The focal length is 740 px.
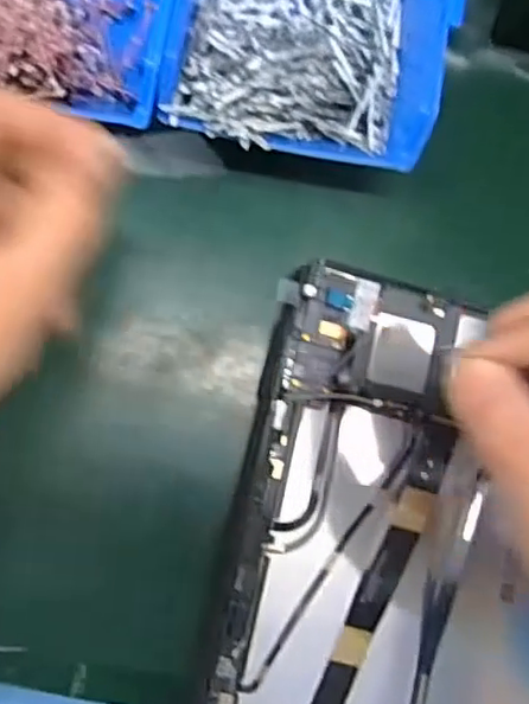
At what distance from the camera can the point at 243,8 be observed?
373mm

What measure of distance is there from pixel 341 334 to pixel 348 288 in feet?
0.07

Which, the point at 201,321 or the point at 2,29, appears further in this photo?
the point at 201,321

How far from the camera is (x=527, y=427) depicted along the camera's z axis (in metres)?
0.23

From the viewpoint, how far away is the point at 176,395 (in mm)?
357

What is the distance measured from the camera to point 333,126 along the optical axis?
13.93 inches

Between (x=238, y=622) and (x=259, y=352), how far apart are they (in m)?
0.12

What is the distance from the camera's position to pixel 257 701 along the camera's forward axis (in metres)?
0.32

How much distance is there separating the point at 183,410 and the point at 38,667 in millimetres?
127

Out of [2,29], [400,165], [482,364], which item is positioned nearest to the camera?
[482,364]

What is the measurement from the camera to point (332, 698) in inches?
12.87

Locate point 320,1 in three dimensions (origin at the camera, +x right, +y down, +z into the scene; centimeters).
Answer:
(3.0, -18.4, 37.8)

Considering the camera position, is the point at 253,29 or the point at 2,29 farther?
the point at 253,29

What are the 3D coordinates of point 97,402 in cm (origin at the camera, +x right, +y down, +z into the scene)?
(-8.0, 2.4, 35.5)

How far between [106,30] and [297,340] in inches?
7.28

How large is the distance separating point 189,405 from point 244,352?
37 mm

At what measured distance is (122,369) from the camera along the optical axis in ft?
1.17

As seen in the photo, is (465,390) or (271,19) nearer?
(465,390)

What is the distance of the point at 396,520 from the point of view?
13.14 inches

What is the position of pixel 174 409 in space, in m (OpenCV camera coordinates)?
(-0.043, 0.027, 0.357)

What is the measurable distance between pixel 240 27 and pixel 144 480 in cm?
23.2

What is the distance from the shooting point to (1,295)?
0.698 ft

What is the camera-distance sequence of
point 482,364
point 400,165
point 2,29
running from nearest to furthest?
1. point 482,364
2. point 2,29
3. point 400,165
